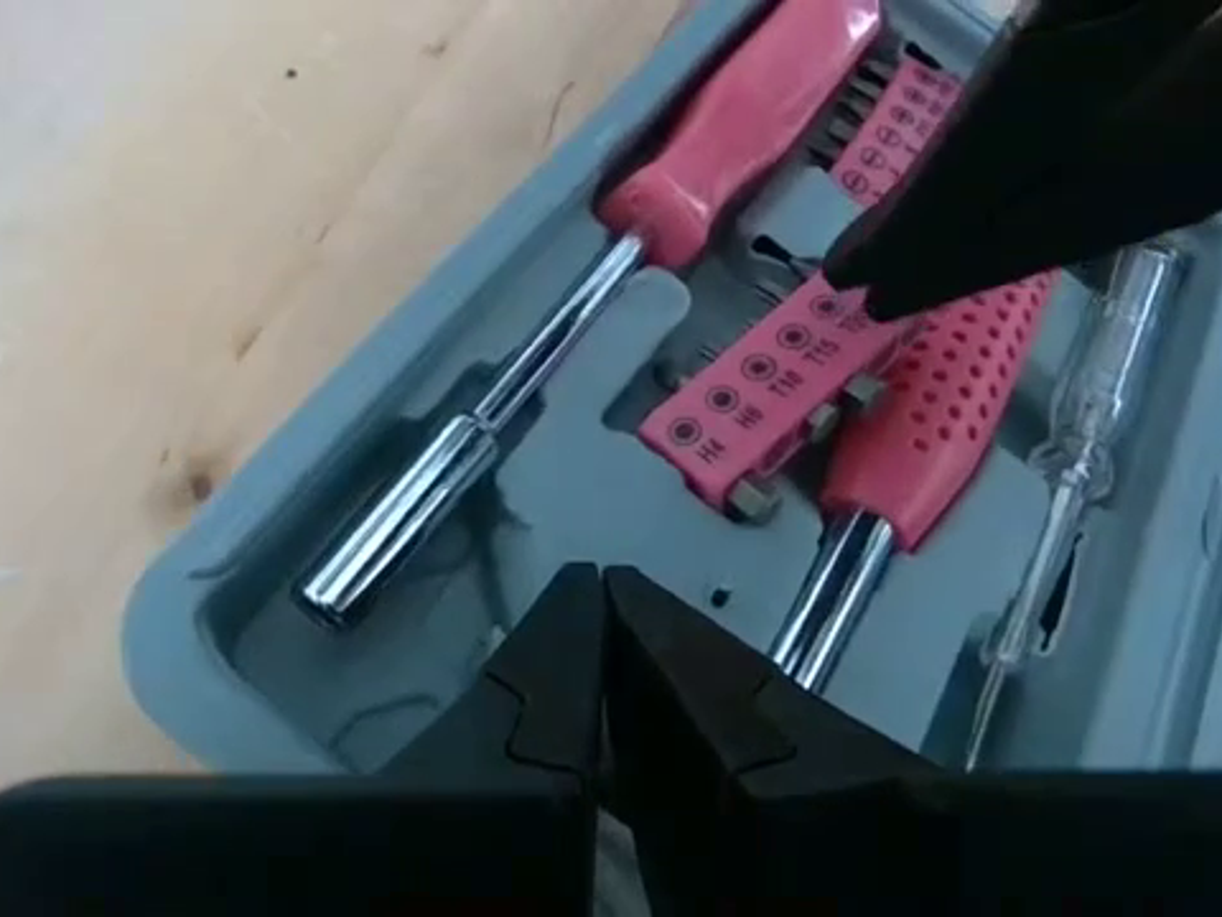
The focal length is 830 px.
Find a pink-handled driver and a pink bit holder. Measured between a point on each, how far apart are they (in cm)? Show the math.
Pink-handled driver: at (538, 357), depth ≈ 12.2 cm
Pink bit holder: at (754, 396), depth ≈ 12.7 cm
Offset across the image ≈ 3.4 cm
Depth offset = 12.7 - 12.2 = 0.5 cm
Distance = √(offset across the image² + depth offset²) = √(3.4² + 0.5²) = 3.4 cm
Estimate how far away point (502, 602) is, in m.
0.117
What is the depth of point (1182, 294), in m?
0.161
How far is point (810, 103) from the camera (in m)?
0.148
